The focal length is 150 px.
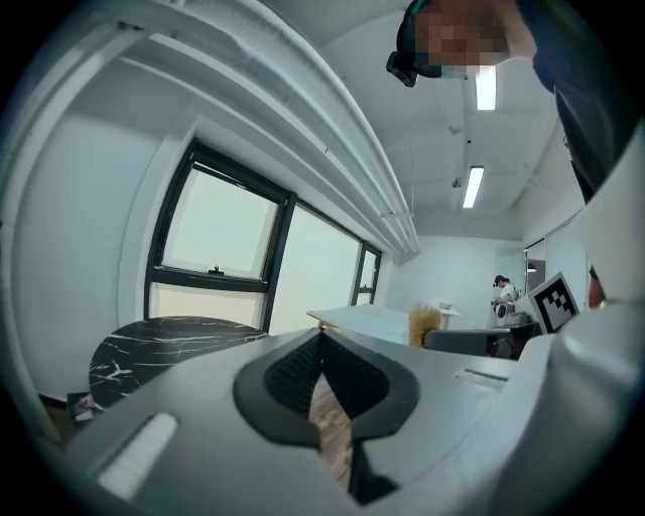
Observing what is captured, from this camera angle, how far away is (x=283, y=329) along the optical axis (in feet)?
4.84

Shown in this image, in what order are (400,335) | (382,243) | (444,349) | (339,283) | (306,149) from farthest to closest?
(382,243), (339,283), (306,149), (400,335), (444,349)

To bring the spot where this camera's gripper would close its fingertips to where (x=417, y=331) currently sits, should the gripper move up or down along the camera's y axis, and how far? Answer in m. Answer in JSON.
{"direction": "down", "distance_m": 0.042}

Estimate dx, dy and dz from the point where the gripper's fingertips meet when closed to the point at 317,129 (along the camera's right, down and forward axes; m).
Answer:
(-0.033, -0.863, 0.706)

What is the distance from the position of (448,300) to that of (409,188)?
2725 millimetres

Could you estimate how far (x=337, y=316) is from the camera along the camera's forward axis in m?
1.29

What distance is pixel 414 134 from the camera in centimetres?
177.9

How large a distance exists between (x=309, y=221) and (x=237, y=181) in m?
0.88

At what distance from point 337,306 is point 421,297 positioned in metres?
2.18

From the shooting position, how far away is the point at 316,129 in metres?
0.82

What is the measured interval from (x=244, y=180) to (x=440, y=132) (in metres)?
2.73

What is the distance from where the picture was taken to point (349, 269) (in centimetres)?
243.1

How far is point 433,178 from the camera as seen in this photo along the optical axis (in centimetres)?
258.0

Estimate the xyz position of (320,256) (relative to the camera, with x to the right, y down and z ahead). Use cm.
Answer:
(-1.0, 1.7, 188.4)

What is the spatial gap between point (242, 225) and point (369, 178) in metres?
1.20

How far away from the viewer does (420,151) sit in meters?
2.07

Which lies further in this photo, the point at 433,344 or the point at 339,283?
the point at 339,283

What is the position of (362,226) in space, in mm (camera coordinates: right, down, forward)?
(541, -387, 1979)

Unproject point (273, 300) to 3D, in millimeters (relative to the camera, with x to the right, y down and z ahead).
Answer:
(-426, 405, 1281)

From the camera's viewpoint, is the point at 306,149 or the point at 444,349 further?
the point at 306,149

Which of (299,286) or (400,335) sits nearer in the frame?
(400,335)

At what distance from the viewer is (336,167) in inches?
49.39

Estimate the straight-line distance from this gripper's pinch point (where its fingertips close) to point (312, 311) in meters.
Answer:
1.30

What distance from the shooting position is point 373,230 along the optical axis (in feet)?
7.46

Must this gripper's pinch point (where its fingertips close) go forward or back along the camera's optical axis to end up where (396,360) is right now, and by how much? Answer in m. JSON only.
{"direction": "back", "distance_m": 0.050}

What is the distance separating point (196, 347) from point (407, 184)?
4141mm

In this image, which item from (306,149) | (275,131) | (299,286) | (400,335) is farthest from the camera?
(299,286)
